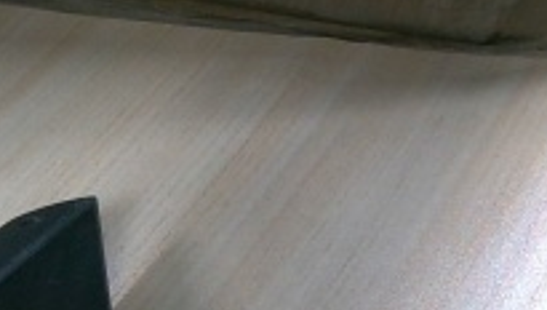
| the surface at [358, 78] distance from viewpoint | 11.8 cm |
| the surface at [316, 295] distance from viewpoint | 9.8 cm |
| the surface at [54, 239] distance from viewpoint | 7.4 cm |
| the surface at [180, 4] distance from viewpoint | 11.4 cm |
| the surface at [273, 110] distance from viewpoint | 11.6 cm |
